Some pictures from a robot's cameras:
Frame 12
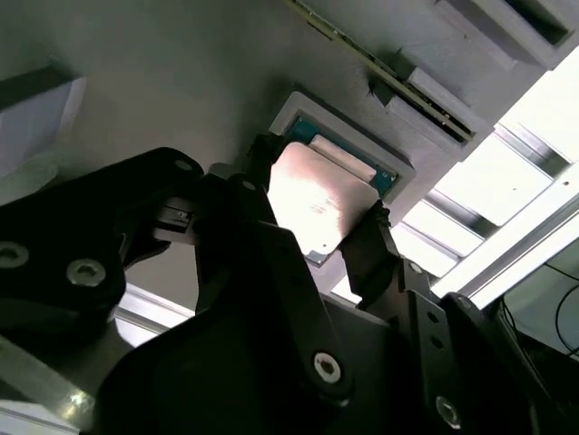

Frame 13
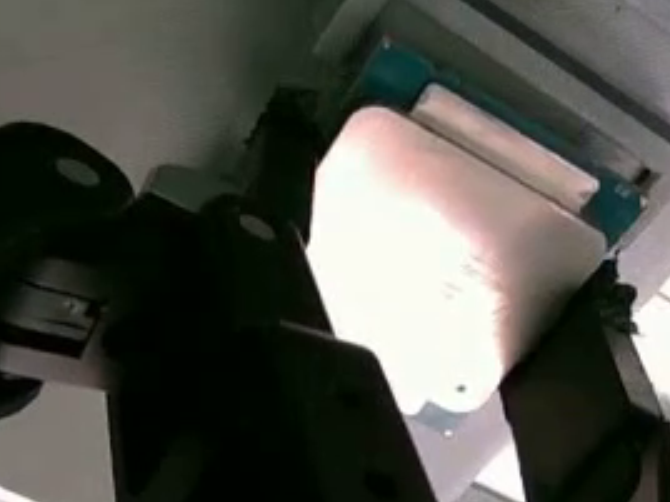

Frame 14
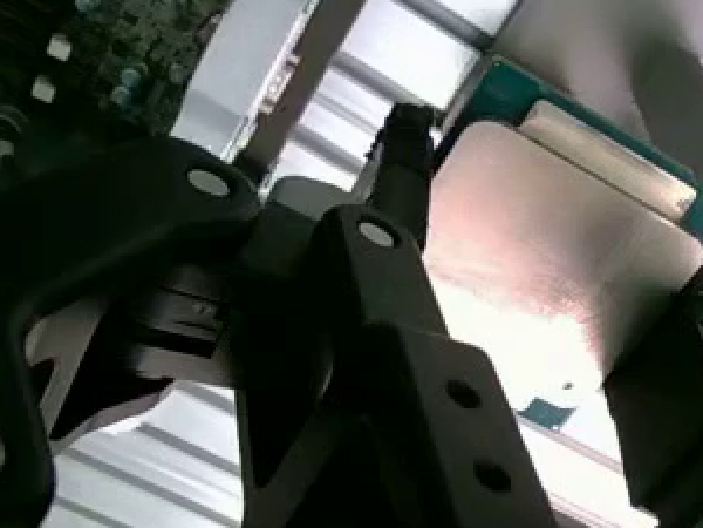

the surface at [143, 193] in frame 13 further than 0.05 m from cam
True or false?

true

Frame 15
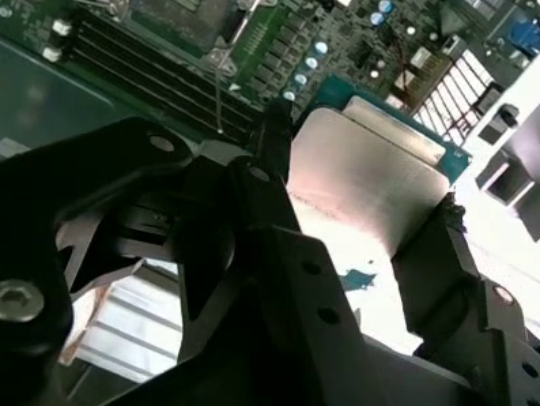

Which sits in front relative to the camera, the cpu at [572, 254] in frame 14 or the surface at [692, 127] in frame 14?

the cpu at [572, 254] in frame 14

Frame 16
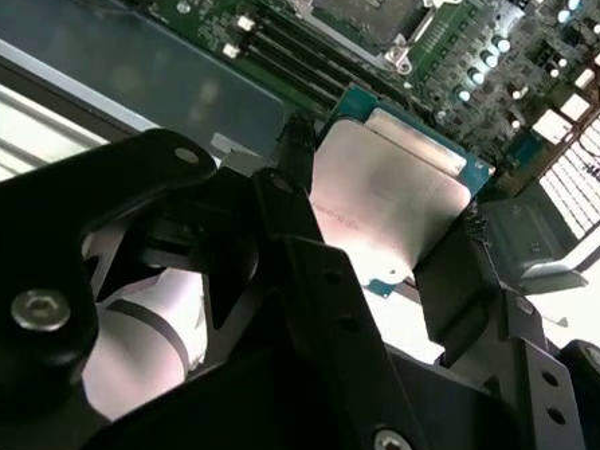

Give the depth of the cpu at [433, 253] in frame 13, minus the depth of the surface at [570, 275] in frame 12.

-0.962 m

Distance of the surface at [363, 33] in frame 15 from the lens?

0.363 m

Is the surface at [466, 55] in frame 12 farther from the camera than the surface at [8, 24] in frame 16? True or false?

false

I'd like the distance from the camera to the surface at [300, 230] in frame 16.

0.097 m

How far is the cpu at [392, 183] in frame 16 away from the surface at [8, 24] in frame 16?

0.277 m

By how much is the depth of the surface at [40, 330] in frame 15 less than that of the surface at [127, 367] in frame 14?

0.042 m

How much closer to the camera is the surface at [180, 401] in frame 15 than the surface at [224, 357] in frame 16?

0.031 m

